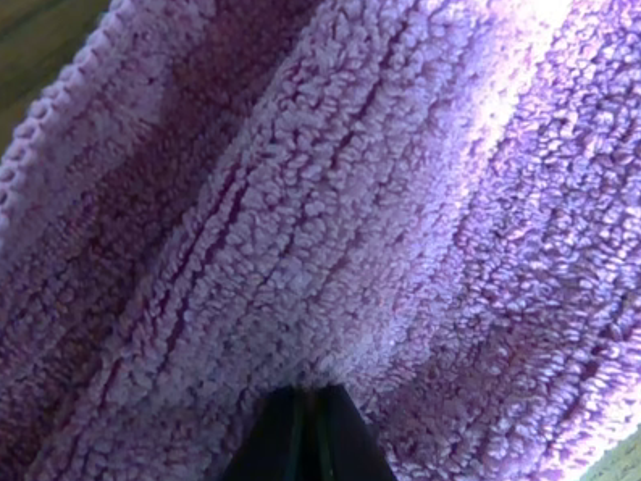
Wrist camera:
The range from the camera to the cloth @ [399, 176] is 7.9 cm.
The range from the camera to the spot at [244, 50] is 7.5 cm.
The range from the camera to the spot at [601, 92] is 8.3 cm.
The range from the camera to the spot at [543, 234] is 8.7 cm.
The range from the camera to the spot at [519, 464] is 9.1 cm.
The range from the camera to the spot at [254, 78] is 7.6 cm.
Straight-line distance, the spot at [247, 462] to the cloth @ [399, 176]: 4.5 cm.
Measured in 3D, the distance from the spot at [254, 78] to the spot at [244, 50] is 0.4 cm.
